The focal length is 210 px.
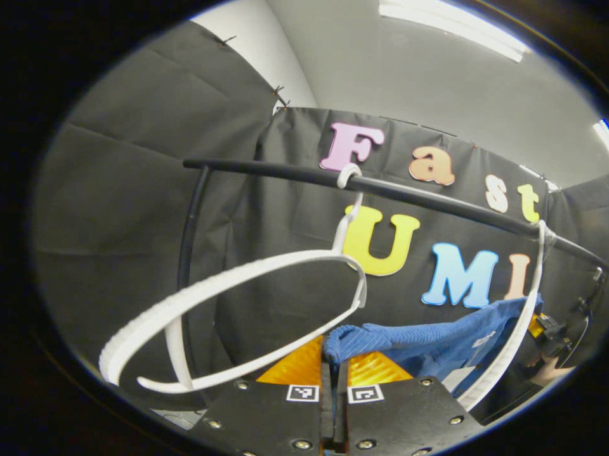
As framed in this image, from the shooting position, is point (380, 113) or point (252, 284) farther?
point (380, 113)

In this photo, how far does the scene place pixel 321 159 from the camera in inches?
38.44

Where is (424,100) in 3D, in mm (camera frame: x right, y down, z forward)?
(1353, -1779, 1643)

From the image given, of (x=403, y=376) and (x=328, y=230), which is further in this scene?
(x=328, y=230)

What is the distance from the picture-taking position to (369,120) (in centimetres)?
97.4

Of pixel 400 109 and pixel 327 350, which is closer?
pixel 327 350

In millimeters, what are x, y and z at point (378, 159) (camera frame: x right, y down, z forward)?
(363, -399, 921)

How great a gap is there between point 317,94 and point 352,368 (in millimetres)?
3025

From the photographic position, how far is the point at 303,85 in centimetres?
181.1

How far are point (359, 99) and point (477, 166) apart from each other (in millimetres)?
2033

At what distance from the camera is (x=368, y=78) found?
1.65 m

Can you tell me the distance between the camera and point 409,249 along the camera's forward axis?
2.596ft

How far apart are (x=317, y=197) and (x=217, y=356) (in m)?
1.06

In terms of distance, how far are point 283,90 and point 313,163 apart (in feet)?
2.76

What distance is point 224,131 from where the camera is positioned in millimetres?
810

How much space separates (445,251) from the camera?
0.74 m

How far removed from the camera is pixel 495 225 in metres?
0.14
